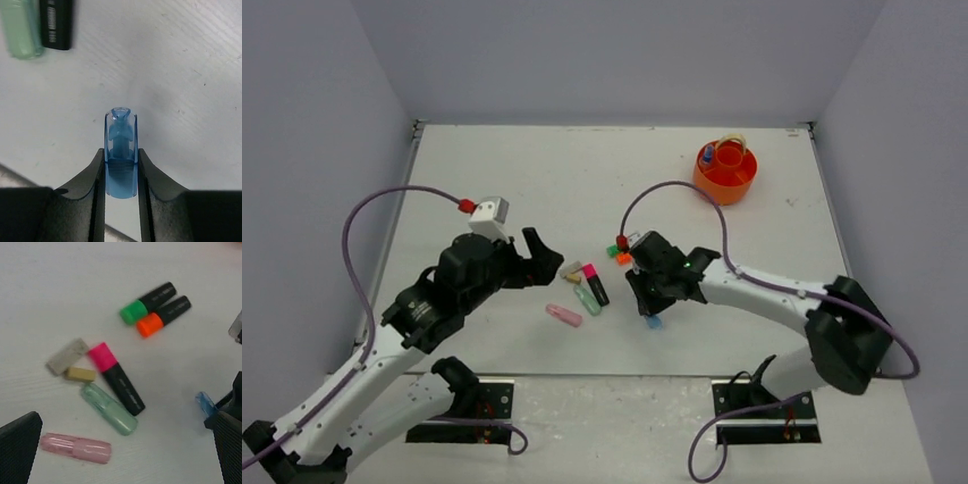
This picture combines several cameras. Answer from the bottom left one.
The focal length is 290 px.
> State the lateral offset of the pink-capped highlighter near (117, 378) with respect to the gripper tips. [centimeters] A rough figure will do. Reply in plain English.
The left/right displacement of the pink-capped highlighter near (117, 378) relative to the tool tip is 2 centimeters to the left.
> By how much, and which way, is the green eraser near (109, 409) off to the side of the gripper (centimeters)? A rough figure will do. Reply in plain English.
The off-center distance of the green eraser near (109, 409) from the gripper centerline is 3 centimeters to the left.
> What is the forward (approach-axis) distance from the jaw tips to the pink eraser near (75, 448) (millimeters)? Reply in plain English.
The pink eraser near (75, 448) lies ahead of the gripper tips, along the gripper axis, by 87 millimeters.
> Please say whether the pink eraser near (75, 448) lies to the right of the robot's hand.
no
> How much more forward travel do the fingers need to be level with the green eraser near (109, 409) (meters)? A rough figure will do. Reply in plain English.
Along where the gripper points, the separation between its tips and the green eraser near (109, 409) is 0.14 meters.
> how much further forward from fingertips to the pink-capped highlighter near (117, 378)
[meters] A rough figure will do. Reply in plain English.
The approach-axis offset between the TCP and the pink-capped highlighter near (117, 378) is 0.17 meters.
